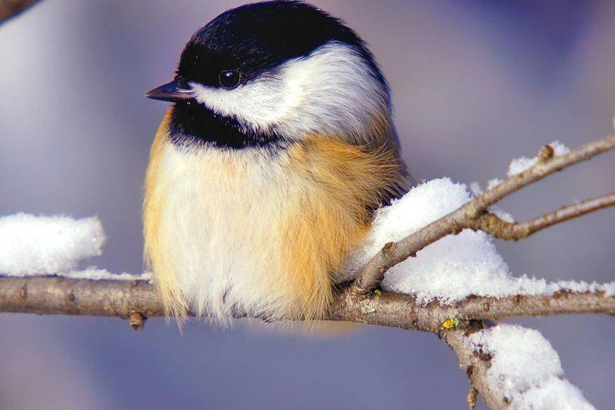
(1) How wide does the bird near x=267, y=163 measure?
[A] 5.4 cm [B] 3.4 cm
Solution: A
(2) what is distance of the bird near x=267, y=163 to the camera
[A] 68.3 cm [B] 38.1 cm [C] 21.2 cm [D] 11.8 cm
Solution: C
